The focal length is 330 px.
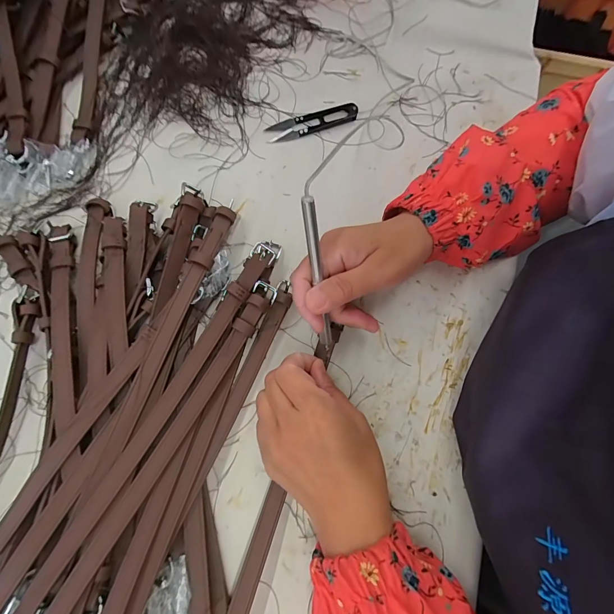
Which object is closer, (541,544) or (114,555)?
(541,544)

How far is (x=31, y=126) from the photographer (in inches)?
13.66

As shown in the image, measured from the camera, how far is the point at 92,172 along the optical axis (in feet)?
1.13

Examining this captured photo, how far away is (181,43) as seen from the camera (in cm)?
36.8

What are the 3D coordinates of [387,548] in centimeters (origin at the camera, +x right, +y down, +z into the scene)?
(5.1, 15.3, 20.9)

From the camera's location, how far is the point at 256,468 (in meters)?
0.28

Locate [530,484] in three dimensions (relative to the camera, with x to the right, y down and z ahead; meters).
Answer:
(0.136, 0.108, 0.200)

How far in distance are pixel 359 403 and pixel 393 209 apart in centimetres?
17.4

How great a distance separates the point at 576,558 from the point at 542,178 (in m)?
0.27

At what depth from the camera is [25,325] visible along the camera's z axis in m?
0.29

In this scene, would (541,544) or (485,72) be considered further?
(485,72)

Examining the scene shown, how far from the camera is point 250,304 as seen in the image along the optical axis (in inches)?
11.49

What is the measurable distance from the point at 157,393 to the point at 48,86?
1.165 feet

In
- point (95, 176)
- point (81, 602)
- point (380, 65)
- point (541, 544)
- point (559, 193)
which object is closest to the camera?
point (541, 544)

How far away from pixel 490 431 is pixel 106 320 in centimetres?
32.1

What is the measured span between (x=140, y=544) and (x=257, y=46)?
0.51m

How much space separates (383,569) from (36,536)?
0.25m

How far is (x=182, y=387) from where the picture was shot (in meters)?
0.28

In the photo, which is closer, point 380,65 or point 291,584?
point 291,584

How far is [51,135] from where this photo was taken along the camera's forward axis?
358 millimetres

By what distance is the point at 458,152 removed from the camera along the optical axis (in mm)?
275

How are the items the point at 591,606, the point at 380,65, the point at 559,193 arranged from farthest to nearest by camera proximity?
the point at 380,65, the point at 559,193, the point at 591,606

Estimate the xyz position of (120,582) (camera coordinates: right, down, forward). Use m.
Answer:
(-0.136, 0.201, 0.241)
